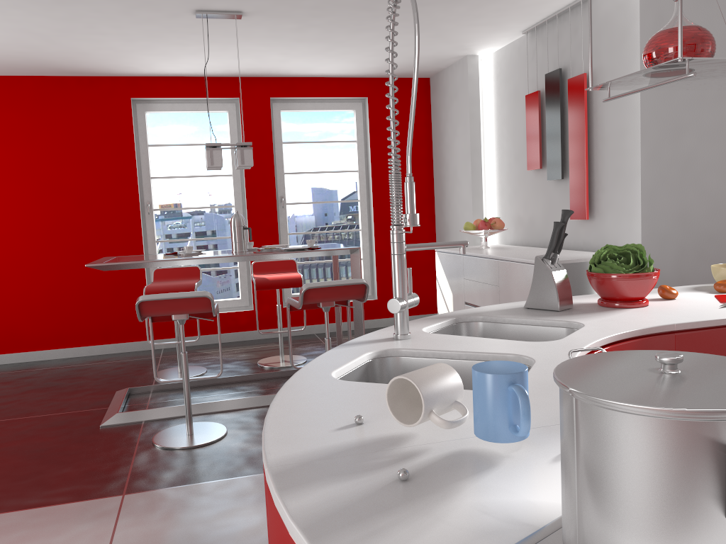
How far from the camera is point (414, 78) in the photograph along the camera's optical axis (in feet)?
4.88

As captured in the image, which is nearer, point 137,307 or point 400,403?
point 400,403

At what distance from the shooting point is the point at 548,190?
4938mm

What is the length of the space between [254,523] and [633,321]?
65.7 inches

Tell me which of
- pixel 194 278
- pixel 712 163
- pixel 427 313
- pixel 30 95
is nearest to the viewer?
pixel 712 163

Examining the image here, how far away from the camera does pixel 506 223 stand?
565 cm

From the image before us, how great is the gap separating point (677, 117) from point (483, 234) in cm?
202

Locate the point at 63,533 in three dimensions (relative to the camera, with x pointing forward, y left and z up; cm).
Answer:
(254, 121, -106)

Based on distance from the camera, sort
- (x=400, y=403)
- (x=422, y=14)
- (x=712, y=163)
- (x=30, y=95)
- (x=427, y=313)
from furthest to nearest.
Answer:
(x=427, y=313), (x=30, y=95), (x=422, y=14), (x=712, y=163), (x=400, y=403)

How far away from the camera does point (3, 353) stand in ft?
19.0

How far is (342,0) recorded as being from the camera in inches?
160

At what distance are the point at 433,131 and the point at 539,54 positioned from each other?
183 cm

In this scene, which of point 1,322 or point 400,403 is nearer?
point 400,403

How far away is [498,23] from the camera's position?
15.6ft

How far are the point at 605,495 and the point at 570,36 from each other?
4.52 m

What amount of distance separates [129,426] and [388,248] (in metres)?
3.49

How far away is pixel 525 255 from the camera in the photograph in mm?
4317

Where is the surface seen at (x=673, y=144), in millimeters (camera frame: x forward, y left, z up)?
(3339, -1647, 680)

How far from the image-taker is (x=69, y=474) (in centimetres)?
314

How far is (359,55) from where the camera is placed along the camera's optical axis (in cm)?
553

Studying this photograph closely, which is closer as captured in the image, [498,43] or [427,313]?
[498,43]

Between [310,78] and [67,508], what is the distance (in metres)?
4.69

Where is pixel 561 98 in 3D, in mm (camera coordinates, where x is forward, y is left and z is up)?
(4591, -1447, 1266)
